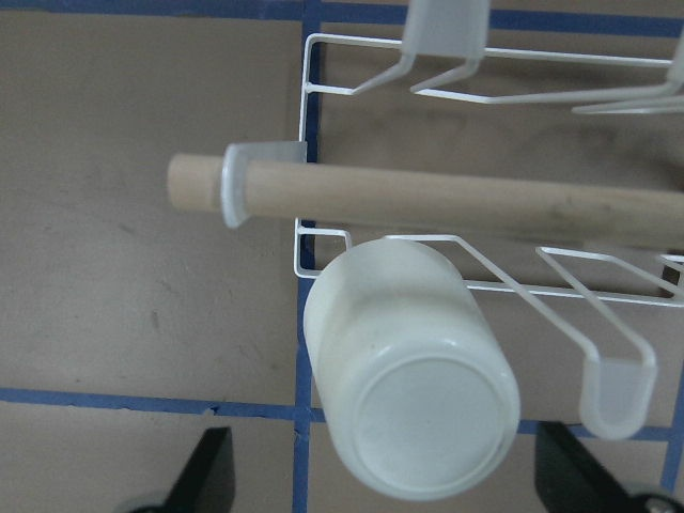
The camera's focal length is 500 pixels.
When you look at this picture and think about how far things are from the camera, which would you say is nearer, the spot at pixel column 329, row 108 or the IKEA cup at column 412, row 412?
That would be the IKEA cup at column 412, row 412.

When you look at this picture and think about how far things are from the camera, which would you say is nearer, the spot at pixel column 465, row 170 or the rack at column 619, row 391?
That would be the rack at column 619, row 391.

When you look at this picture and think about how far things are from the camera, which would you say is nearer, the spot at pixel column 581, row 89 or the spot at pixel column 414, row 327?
That would be the spot at pixel column 414, row 327.

